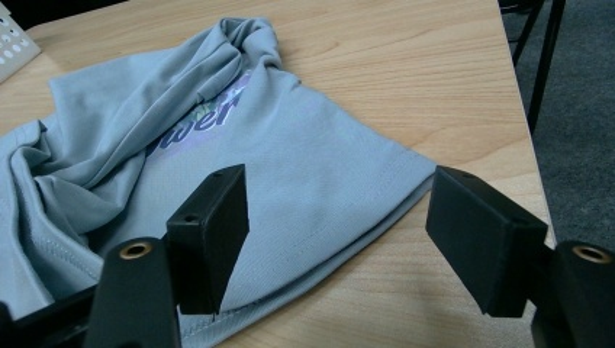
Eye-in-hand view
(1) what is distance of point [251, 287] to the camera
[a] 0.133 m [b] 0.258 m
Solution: [a] 0.133 m
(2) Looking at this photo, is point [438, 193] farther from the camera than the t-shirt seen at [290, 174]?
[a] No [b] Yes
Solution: [a] No
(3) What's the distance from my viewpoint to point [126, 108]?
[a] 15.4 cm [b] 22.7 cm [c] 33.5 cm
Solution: [b] 22.7 cm
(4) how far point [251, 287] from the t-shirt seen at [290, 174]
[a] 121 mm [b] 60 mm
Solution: [b] 60 mm
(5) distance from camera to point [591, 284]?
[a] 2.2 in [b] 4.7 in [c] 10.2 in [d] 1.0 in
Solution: [a] 2.2 in
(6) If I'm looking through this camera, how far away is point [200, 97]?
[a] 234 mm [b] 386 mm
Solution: [a] 234 mm
